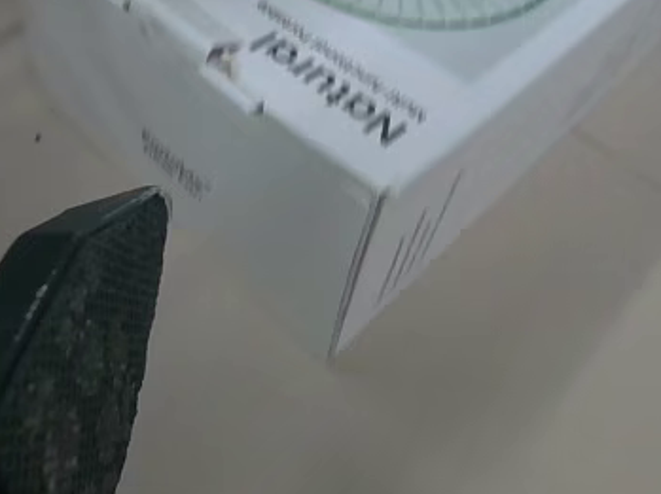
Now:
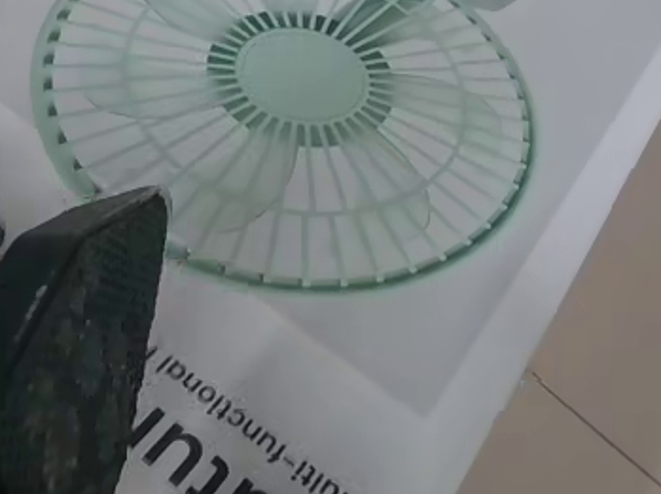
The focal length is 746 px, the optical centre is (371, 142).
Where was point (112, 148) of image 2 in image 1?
out of view
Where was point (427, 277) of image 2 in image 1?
[478, 29]
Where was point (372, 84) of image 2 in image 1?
out of view
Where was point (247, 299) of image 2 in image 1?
[363, 23]
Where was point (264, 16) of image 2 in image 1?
out of view
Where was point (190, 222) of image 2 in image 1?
out of view
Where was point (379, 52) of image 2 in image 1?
out of view
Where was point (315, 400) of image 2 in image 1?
[402, 70]
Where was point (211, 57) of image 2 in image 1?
out of view
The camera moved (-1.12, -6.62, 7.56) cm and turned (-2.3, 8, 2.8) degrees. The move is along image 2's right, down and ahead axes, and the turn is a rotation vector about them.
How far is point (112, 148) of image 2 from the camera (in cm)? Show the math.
Same point in image 1: out of view, so can't triangulate
Depth ~ 13.9 cm
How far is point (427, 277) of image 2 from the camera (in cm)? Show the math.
Same point in image 1: (478, 29)
Lens distortion: small
Without the rotation = (478, 29) rotated by (2.3, -8, -2.8) degrees = (367, -3)
Disparity in y = -3 - 277 = -280 px
Pixels from centre = -3 - 142 = -145 px
Depth = (focal length * move down - pixels from centre * move ahead) / disparity = (746 * (-6.62) - (-145) * 7.56) / (-280) = (-4938.52 - (-1096.2)) / (-280) = -3842.32 / (-280) = 13.7 cm
